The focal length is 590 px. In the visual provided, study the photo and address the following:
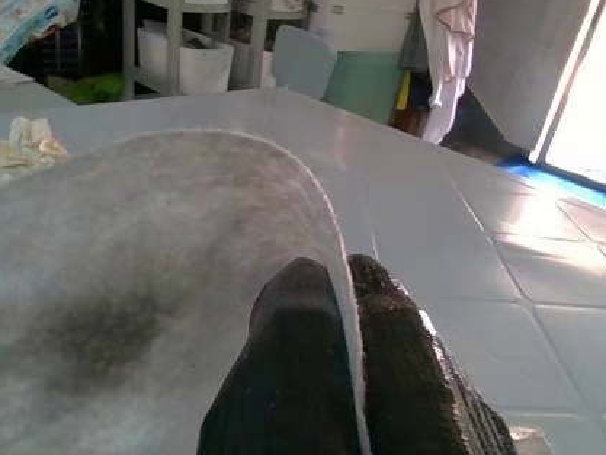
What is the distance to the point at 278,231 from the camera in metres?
0.101

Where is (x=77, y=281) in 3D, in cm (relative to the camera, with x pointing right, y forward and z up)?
(-4.4, 11.4, -1.1)

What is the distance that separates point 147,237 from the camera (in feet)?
0.365

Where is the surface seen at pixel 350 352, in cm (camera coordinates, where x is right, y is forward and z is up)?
(0.5, 6.7, -1.4)

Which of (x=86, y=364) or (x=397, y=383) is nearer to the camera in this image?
(x=397, y=383)

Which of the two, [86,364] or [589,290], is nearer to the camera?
[86,364]

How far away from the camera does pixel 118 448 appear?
11.4 cm

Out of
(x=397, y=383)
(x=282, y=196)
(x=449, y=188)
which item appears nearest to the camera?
(x=397, y=383)

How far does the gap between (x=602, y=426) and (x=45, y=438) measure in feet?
1.092

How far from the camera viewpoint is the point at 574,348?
1.375 ft

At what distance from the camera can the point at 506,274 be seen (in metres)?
0.504

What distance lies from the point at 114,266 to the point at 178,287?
0.013 metres

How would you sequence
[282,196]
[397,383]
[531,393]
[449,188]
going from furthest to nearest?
[449,188]
[531,393]
[282,196]
[397,383]

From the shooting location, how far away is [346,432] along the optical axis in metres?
0.059

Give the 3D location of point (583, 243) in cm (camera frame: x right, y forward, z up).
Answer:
(27.6, 59.2, -1.6)

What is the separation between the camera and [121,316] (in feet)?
0.377

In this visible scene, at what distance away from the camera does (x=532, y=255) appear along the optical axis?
547 millimetres

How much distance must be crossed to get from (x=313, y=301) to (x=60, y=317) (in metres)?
0.067

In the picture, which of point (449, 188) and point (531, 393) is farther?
point (449, 188)

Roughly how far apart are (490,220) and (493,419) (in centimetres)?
56.1

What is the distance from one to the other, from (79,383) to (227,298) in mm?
37

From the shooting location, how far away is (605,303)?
490 mm

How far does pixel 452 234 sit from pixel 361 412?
1.670 ft
